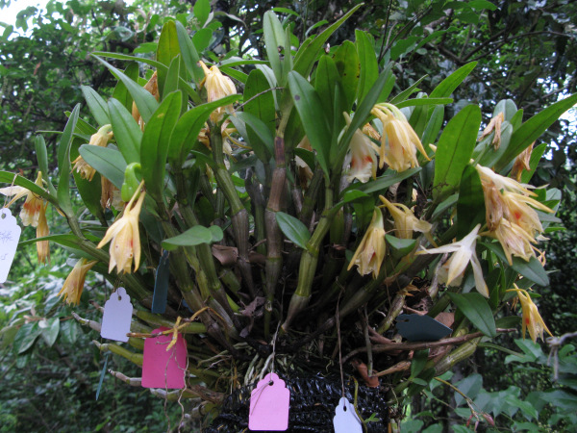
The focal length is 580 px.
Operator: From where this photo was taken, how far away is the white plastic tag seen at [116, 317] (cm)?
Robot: 60.9
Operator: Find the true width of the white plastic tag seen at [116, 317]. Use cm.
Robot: 2.9
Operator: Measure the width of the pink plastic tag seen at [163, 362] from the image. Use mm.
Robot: 47
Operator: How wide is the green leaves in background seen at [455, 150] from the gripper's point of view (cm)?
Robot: 3.3
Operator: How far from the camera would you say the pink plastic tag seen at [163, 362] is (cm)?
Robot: 62.9
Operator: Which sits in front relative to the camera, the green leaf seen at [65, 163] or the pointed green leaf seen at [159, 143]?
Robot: pointed green leaf
